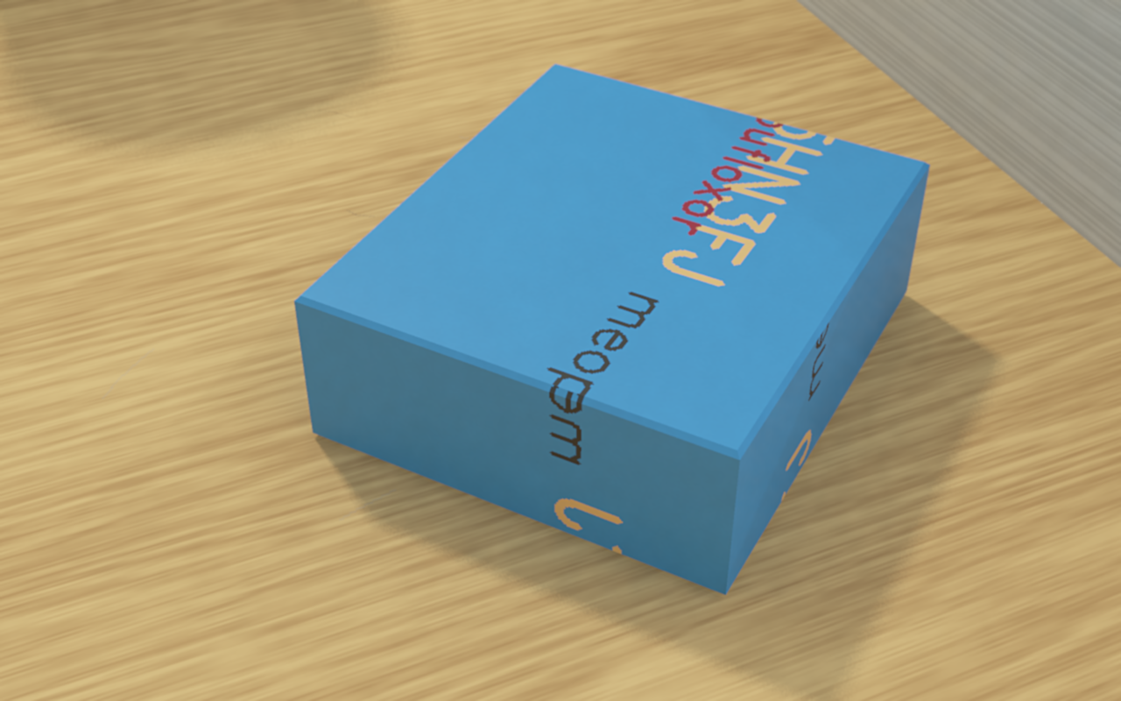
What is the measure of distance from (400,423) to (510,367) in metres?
0.027

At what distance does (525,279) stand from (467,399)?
0.022 m

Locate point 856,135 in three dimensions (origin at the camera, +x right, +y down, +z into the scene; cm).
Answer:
(6.3, -4.6, 32.2)

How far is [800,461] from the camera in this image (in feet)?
0.789

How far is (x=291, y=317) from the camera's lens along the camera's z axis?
0.274m

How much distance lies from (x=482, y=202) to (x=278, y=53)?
4.73 inches

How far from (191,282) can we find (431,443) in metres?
0.073

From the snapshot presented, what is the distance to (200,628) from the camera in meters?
0.218

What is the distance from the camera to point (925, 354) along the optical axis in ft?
0.872

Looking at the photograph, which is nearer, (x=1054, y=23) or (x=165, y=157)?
(x=1054, y=23)

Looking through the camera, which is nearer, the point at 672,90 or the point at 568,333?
the point at 568,333

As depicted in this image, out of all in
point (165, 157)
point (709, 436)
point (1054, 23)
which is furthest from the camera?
point (165, 157)

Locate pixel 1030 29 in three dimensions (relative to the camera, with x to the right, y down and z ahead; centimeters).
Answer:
(9.1, -6.2, 29.2)

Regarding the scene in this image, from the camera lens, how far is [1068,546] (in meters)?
0.231

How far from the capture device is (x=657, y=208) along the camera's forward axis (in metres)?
0.249

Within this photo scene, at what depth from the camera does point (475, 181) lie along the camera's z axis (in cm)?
25.5

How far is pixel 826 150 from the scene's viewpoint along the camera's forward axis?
263 millimetres

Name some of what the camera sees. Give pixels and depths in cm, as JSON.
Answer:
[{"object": "box", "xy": [617, 315], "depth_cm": 22.7}]
